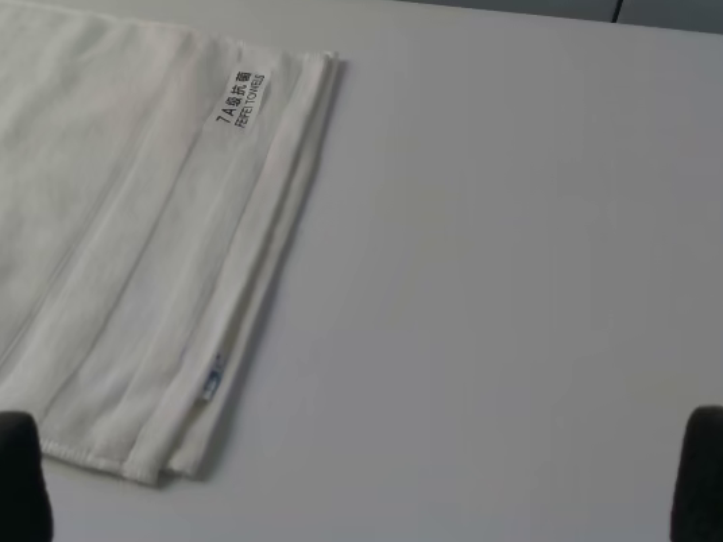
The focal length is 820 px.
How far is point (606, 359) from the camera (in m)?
0.437
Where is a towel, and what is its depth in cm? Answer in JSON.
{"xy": [105, 171], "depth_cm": 51.2}
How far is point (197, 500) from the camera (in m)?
0.380
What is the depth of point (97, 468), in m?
0.387
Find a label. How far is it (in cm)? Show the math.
Pixel: (238, 108)
Edges: (225, 91), (259, 104)
Apparent size = sqrt((259 - 225)^2 + (104 - 91)^2) = 36 px
Real size: about 2.6 cm
Distance = focal length * real size / apparent size = 820 * 2.6 / 36 = 59.2 cm
